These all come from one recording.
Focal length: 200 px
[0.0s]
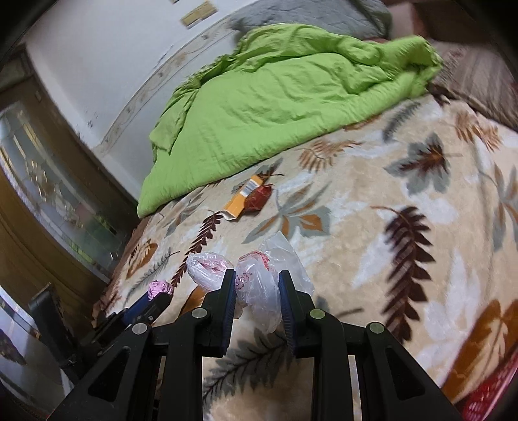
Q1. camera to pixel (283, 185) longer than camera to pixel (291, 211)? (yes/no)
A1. yes

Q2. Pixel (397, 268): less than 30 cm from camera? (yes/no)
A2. yes

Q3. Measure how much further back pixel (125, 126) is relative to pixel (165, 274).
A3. About 50.6 cm.

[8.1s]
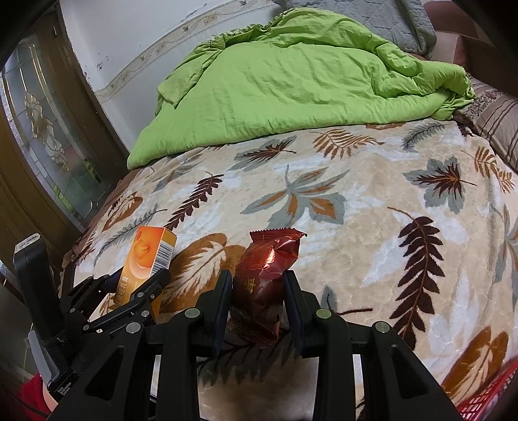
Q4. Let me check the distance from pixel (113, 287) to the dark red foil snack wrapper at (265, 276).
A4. About 21.5 cm, straight-line.

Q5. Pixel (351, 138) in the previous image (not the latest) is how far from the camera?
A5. Maybe 37.0 cm.

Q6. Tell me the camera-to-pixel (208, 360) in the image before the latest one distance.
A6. Roughly 20.2 cm from the viewpoint.

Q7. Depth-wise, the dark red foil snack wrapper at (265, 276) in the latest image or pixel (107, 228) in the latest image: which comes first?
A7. The dark red foil snack wrapper at (265, 276) in the latest image is closest.

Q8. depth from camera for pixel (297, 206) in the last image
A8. Depth: 27.6 cm.

